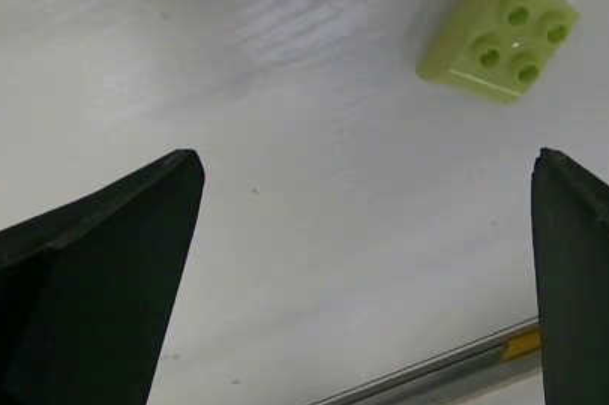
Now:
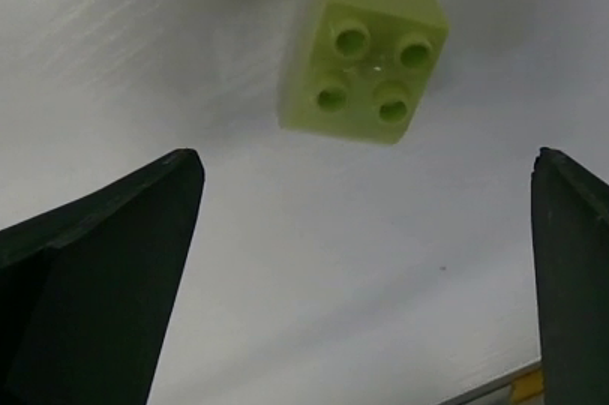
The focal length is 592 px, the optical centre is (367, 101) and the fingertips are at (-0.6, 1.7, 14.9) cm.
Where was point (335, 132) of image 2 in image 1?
[473, 86]
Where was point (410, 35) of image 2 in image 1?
[555, 17]
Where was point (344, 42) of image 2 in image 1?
[512, 16]
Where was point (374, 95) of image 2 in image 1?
[517, 60]
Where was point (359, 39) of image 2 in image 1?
[523, 15]
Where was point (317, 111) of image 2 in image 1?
[477, 66]
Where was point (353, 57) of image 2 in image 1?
[518, 28]
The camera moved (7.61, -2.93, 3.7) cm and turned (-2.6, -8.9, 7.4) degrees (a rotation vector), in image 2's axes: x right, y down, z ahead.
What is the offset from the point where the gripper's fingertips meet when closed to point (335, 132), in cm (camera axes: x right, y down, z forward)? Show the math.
Match in image 1: (473, 86)
Lens distortion: small
Without the rotation = (473, 86) rotated by (2.6, 8.9, -7.4) degrees = (567, 38)
Shift in x = 567 − 335 = 232 px
Pixels from centre = 567 − 367 = 200 px
Depth = (focal length × move right − pixels from centre × move ahead) / shift = (592 × 7.61 − 200 × 3.7) / 232 = (4505.12 − 740) / 232 = 3765.12 / 232 = 16.2 cm
Right of the camera = (x − centre x) × depth / focal length = (335 − 367) × 16.2 / 592 = -0.9 cm
Down from the camera = (y − centre y) × depth / focal length = (132 − 101) × 16.2 / 592 = 0.8 cm
From the fingertips = (right, down, depth) − fingertips = (-0.9, 0.8, 16.2) − (-0.6, 1.7, 14.9) = (-0.3, -0.9, 1.3) cm
Between the fingers? maybe
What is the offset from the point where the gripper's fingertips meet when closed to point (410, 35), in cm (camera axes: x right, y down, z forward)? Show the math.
Match in image 1: (555, 17)
Lens distortion: small
Without the rotation = (555, 17) rotated by (2.6, 8.9, -7.4) degrees = (649, -48)
Shift in x = 649 − 410 = 239 px
Pixels from centre = 649 − 367 = 282 px
Depth = (focal length × move right − pixels from centre × move ahead) / shift = (592 × 7.61 − 282 × 3.7) / 239 = (4505.12 − 1043.4) / 239 = 3461.72 / 239 = 14.5 cm
Right of the camera = (x − centre x) × depth / focal length = (410 − 367) × 14.5 / 592 = 1.1 cm
Down from the camera = (y − centre y) × depth / focal length = (35 − 101) × 14.5 / 592 = -1.6 cm
From the fingertips = (right, down, depth) − fingertips = (1.1, -1.6, 14.5) − (-0.6, 1.7, 14.9) = (1.7, -3.3, -0.4) cm
Between the fingers? no
